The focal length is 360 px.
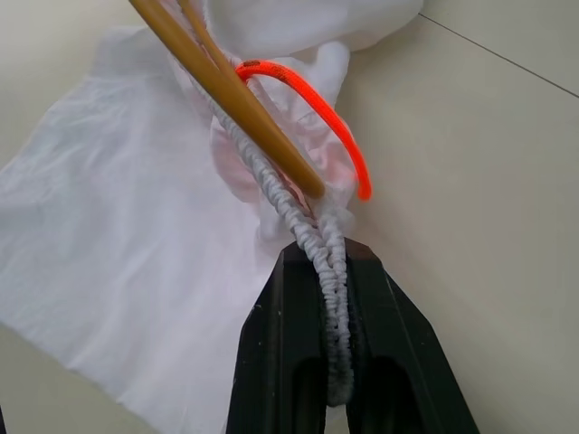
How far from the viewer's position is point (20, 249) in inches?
8.55

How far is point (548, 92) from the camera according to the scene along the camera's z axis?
234 mm

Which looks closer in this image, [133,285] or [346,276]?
[346,276]

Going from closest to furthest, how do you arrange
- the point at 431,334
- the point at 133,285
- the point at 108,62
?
the point at 431,334, the point at 133,285, the point at 108,62

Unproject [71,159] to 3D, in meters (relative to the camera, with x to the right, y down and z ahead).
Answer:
(-0.146, -0.040, 0.245)

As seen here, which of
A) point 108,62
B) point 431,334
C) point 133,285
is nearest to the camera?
point 431,334

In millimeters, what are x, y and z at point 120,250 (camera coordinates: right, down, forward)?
(-96, 19, 211)

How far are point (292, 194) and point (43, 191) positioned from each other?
221mm

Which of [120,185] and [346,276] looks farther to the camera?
[120,185]

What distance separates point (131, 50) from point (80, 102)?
56 millimetres

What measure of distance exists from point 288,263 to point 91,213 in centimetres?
19.8

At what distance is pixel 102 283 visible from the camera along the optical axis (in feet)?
0.663

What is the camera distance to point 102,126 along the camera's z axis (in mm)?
256

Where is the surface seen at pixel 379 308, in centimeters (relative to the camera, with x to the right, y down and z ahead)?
(1.6, 1.6, 6.1)

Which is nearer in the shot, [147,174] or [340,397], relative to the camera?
[340,397]

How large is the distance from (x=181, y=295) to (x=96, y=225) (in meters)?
0.077

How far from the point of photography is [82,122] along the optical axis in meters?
0.259

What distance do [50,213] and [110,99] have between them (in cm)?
9.8

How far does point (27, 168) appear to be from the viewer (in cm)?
24.4

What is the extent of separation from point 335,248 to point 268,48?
0.177 m

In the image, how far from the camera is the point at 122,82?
0.273 metres

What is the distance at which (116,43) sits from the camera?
275mm

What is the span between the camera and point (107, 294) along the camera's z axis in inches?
7.80
